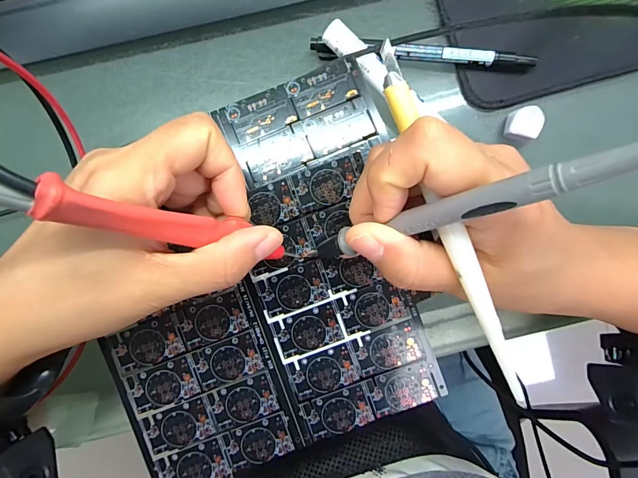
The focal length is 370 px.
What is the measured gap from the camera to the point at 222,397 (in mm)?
200

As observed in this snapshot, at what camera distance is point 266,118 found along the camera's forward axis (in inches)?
8.24

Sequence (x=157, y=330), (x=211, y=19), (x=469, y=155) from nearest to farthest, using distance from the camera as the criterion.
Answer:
(x=469, y=155)
(x=157, y=330)
(x=211, y=19)

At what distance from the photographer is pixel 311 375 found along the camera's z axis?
0.20 metres

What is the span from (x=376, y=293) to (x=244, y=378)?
0.09 meters

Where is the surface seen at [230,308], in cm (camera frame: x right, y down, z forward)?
(-4.9, 3.8, 20.0)

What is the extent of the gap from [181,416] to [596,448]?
45.6 cm

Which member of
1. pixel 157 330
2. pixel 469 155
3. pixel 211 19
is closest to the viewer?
pixel 469 155

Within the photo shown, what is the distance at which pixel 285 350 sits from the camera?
20.4cm

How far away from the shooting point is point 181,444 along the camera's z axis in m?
0.20

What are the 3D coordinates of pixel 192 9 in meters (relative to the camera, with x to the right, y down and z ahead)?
(-0.080, -0.145, 0.226)

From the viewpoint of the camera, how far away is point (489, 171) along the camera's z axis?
132mm

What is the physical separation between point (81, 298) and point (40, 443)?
0.356 feet

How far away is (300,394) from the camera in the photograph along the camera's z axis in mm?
205

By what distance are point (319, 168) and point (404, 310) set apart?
3.62 inches

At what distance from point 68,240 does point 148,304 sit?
0.04m

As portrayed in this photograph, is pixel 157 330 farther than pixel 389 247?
Yes

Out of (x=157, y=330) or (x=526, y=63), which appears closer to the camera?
(x=157, y=330)

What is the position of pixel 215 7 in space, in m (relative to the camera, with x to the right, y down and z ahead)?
(-0.066, -0.148, 0.229)

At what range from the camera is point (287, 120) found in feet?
0.69

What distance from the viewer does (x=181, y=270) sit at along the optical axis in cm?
14.4

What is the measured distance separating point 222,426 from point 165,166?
0.14 metres

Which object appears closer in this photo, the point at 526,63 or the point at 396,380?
the point at 396,380
